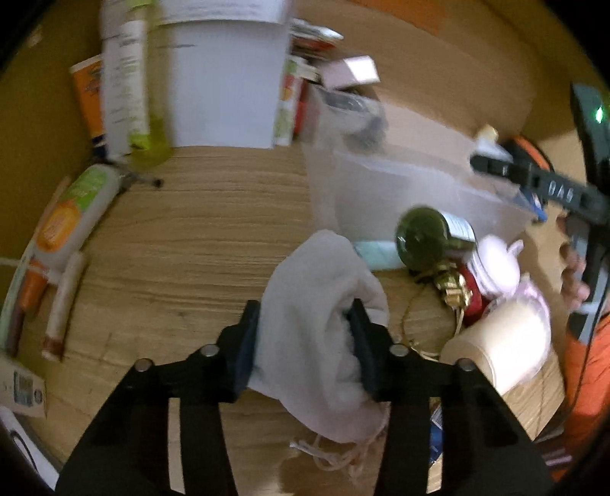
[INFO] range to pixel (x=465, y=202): 15 centimetres
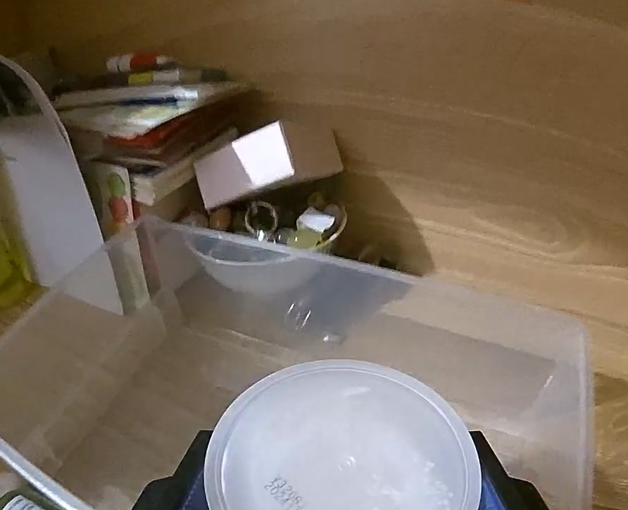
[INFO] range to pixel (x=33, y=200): 28 centimetres
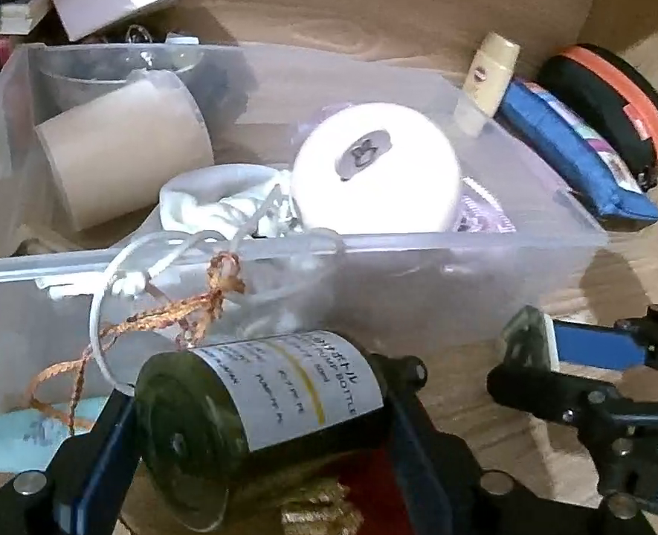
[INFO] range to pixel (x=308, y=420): 10 centimetres
